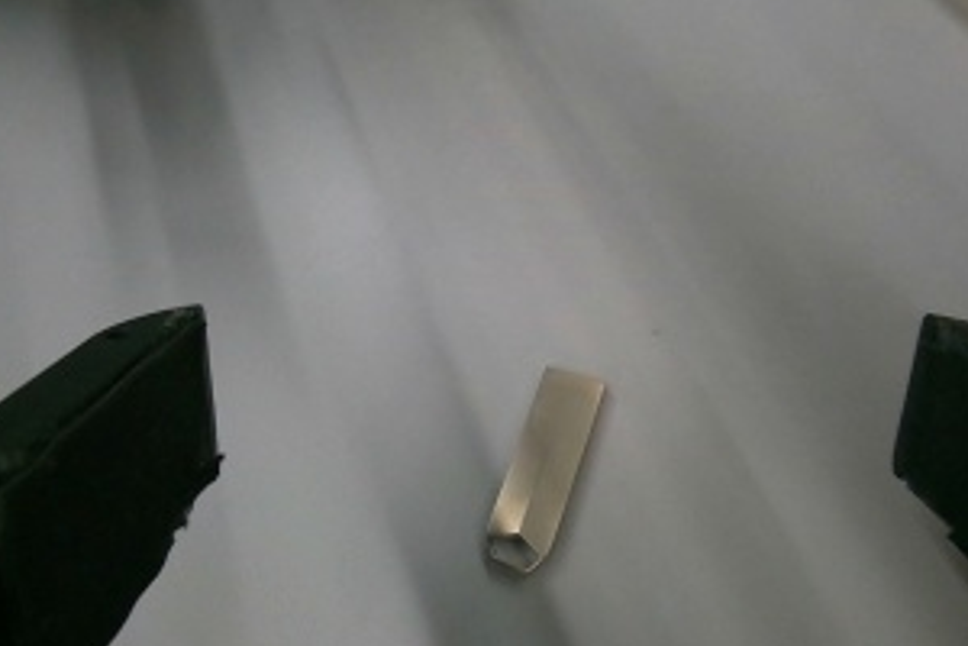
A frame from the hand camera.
Figure out the length of the small metal bar at column 543, row 473.
3.8 cm
Ignore everything else; how wide is the small metal bar at column 543, row 473?
1.1 cm
please estimate depth for the small metal bar at column 543, row 473
13.1 cm
